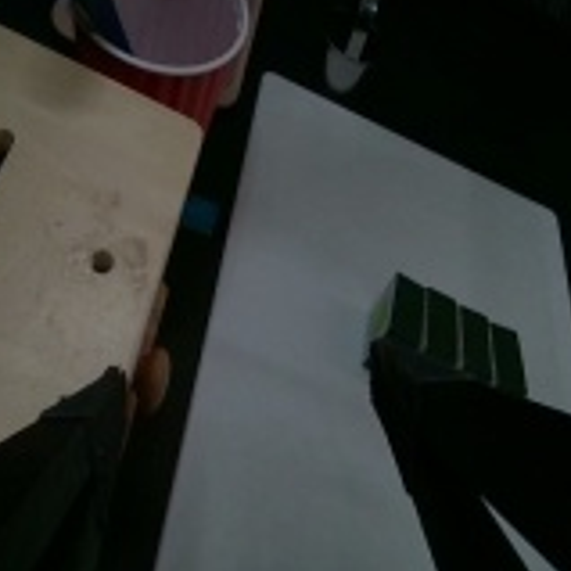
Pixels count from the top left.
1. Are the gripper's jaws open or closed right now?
They're open.
2. Could you tell me how far apart pixel <192, 518> and the white board at pixel <353, 511> really are?
9.7 centimeters.
3. I want to know how far pixel <547, 364> is from the camera.
44.4 centimeters.
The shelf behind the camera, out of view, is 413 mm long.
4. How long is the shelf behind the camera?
413 mm
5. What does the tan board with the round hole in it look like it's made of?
It looks like it's made of wood.
6. does the camera sit more than 20 centimeters from the white board at pixel <353, 511>
True or false?
True.
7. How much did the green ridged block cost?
Can't tell from the photo.
